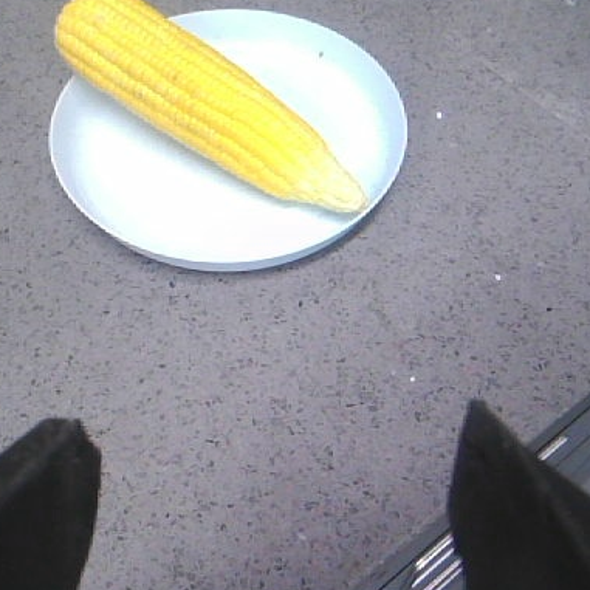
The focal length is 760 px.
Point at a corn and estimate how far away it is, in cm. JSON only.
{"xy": [113, 37], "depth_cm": 37.1}
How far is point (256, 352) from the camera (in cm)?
34.0
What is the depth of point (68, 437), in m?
0.10
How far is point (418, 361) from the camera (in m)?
0.34
